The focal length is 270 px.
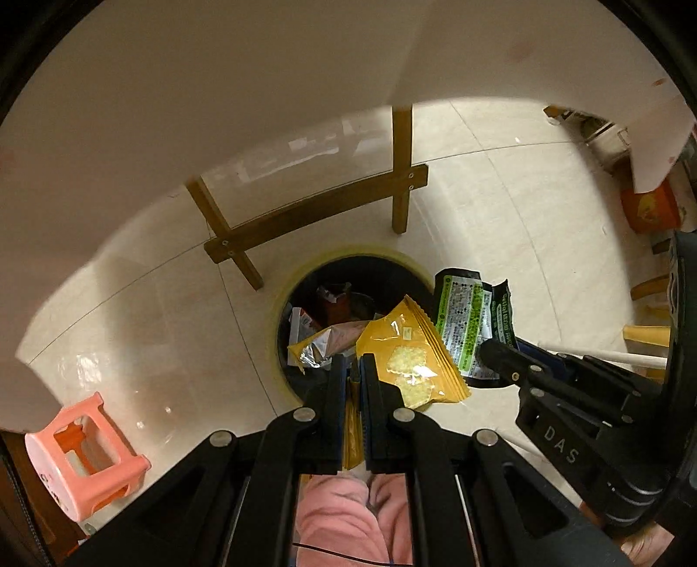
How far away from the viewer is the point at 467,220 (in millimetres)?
599

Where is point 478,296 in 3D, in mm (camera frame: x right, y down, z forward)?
(84, 1, 160)

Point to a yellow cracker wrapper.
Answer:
(409, 353)

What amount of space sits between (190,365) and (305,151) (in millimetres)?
585

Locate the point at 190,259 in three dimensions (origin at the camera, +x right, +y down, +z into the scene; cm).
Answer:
(-37.1, -8.5, 55.2)

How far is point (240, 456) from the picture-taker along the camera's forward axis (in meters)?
0.061

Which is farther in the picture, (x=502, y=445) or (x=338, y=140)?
(x=338, y=140)

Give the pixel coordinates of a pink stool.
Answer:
(82, 453)

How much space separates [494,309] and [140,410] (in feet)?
2.582

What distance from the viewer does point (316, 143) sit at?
0.604 meters

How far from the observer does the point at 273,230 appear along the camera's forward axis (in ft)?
1.368

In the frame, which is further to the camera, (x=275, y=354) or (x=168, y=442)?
(x=168, y=442)

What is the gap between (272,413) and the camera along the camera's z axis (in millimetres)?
533

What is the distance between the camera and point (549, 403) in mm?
71

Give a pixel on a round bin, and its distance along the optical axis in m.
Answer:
(349, 262), 0.357 m

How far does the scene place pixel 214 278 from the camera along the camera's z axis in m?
0.552

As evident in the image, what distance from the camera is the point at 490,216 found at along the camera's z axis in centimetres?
60.6

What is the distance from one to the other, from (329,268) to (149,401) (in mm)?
592

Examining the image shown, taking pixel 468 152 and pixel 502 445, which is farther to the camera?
pixel 468 152

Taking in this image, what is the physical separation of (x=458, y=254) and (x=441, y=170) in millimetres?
227
